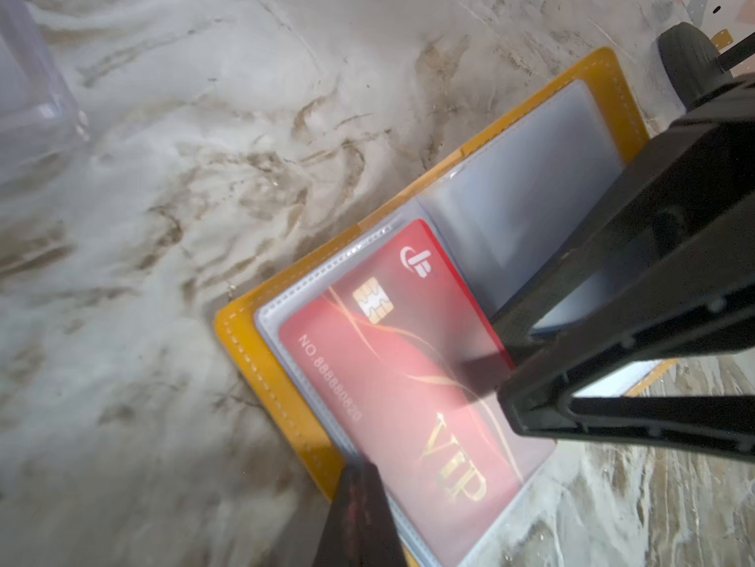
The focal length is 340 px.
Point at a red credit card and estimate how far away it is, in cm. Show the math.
Position in the image: (392, 344)
Opposite edges: (347, 273), (508, 503)
Size in the image = √((508 - 347)² + (503 - 273)²) = 281 px
Actual size ≈ 8.1 cm
Depth = focal length × actual size / size in the image = 340 × 8.1 / 281 = 9.8 cm
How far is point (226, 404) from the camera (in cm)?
9.2
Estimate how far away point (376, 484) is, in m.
0.084
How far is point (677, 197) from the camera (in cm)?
9.0
